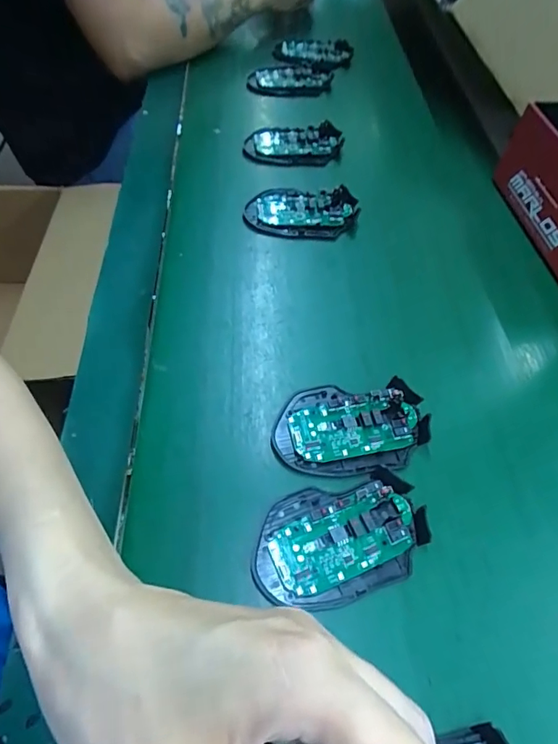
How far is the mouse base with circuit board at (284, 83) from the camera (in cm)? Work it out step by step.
Endpoints: (246, 80), (332, 80)
True size ≈ 11.5 cm
Size in pixels = 332 - 246 = 86 px
Focal length ≈ 470 px
Distance = focal length · true size / size in pixels = 470 · 11.5 / 86 = 62.8 cm
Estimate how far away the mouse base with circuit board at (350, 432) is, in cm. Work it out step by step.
Endpoints: (270, 440), (431, 417)
True size ≈ 12.1 cm
Size in pixels = √((431 - 270)² + (440 - 417)²) = 163 px
Distance = focal length · true size / size in pixels = 470 · 12.1 / 163 = 34.9 cm
